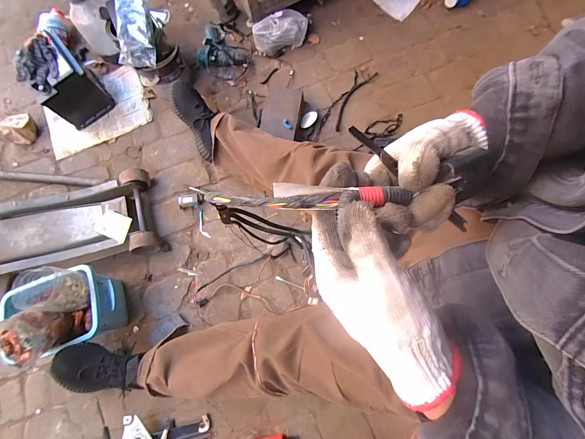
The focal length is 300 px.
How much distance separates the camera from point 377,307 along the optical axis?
194 mm

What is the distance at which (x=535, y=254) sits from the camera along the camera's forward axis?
6.58 inches

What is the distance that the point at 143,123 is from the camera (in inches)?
40.99

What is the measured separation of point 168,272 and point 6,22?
117.7cm

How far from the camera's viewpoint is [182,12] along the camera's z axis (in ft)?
3.690

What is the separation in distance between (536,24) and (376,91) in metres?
0.634

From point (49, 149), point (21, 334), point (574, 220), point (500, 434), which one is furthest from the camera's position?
point (49, 149)

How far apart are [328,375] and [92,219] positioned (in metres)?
0.805

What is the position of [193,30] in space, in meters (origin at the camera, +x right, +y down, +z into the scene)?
(-0.362, -0.692, 1.105)

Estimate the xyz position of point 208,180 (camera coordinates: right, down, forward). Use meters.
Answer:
(-0.269, -0.125, 0.971)

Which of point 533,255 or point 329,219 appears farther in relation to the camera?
point 329,219

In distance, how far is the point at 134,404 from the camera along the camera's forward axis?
0.831 meters

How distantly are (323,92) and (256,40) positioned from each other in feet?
0.944

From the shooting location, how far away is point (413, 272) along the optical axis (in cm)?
43.7

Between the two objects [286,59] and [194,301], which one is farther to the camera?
[286,59]

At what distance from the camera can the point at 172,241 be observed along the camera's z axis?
3.079 feet

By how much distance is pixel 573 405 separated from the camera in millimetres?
164

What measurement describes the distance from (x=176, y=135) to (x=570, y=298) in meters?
1.078

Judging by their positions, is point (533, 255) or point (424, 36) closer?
point (533, 255)

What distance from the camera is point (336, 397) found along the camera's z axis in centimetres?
52.1

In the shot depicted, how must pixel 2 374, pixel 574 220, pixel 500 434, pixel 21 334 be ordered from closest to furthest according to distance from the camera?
pixel 500 434 < pixel 574 220 < pixel 21 334 < pixel 2 374

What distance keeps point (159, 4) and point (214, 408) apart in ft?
4.506

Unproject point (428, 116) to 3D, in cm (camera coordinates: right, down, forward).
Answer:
(45.5, -34.5, 100.9)
